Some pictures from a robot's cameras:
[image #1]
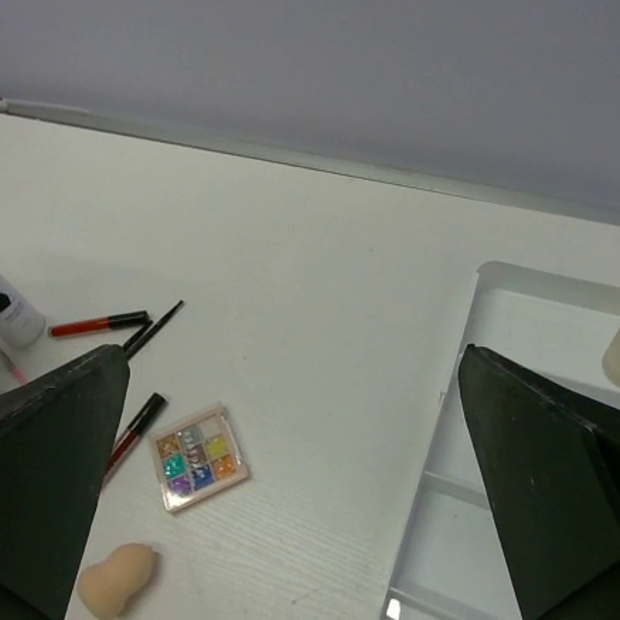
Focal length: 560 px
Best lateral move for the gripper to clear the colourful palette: right.
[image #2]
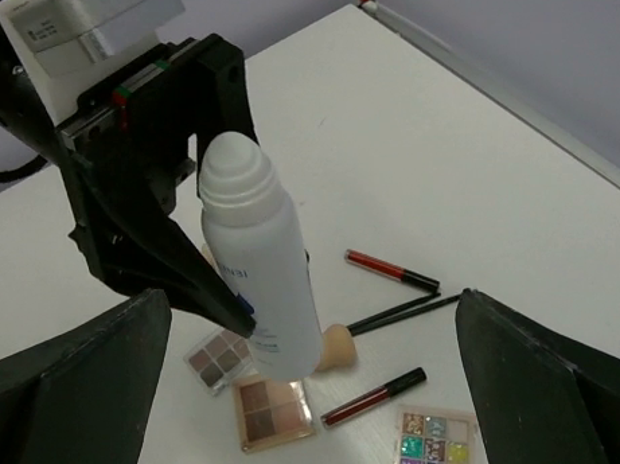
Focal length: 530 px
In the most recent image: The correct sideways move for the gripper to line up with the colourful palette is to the right.
